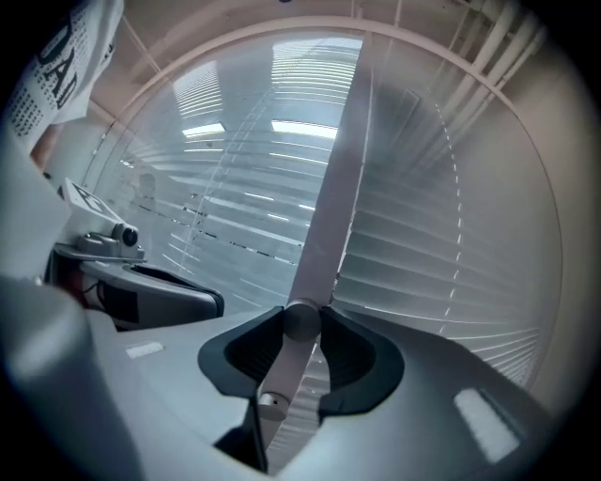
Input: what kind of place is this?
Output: it's indoors, with pipes running along the ceiling.
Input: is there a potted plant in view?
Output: no, there's no plant
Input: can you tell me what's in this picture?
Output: a fisheye view past black gripper fingers toward pale horizontal blinds, with another dark and light device and some printed white material on the left.
Input: Which of point [282, 175] or the point at [285, 365] is the shorter distance from the camera?
Output: The point at [285, 365]
